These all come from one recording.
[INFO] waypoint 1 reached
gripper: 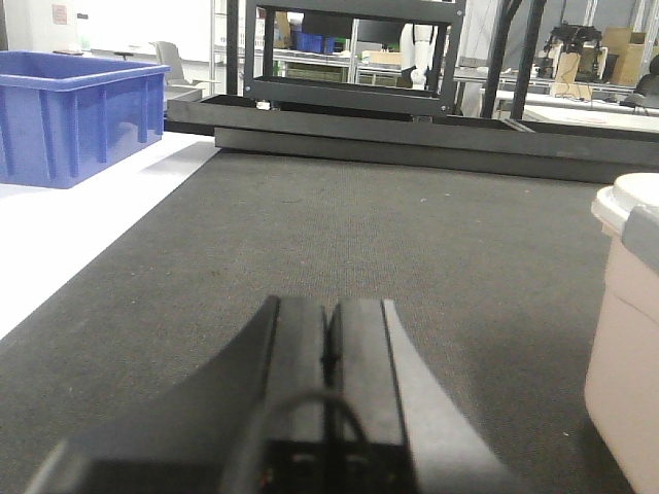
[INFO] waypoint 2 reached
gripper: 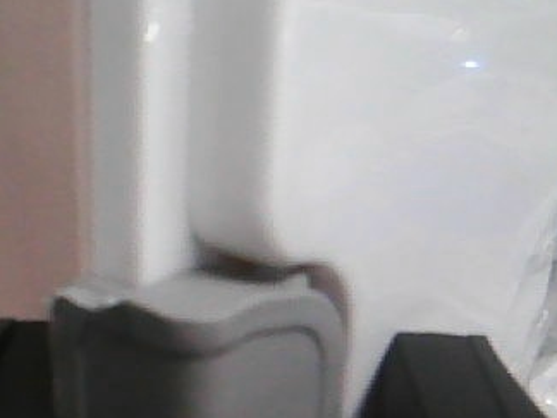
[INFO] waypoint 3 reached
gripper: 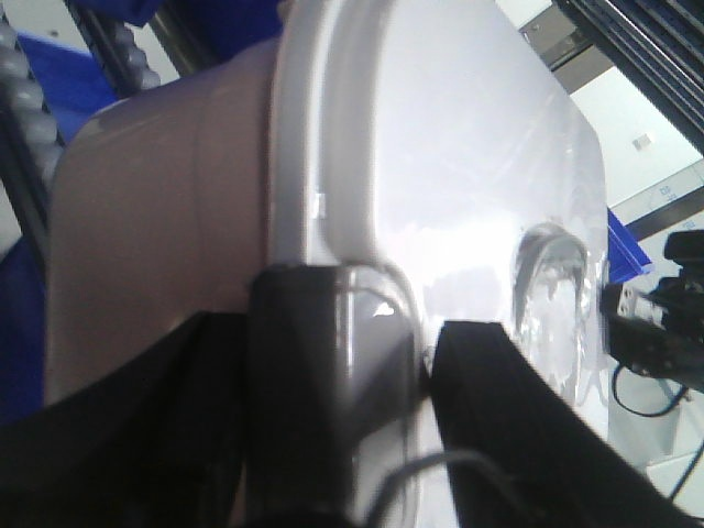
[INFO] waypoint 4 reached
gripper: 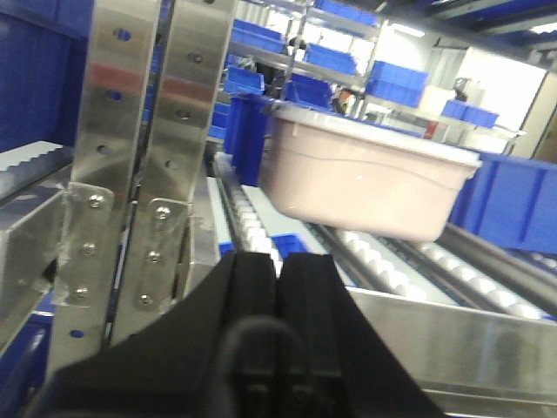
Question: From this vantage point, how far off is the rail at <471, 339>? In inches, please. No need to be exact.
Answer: ~14 in.

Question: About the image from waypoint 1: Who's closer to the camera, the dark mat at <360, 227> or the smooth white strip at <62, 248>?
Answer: The smooth white strip.

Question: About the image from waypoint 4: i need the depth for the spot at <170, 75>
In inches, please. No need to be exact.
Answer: ~14 in.

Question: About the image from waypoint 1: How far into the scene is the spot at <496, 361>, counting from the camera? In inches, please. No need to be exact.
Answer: ~15 in.

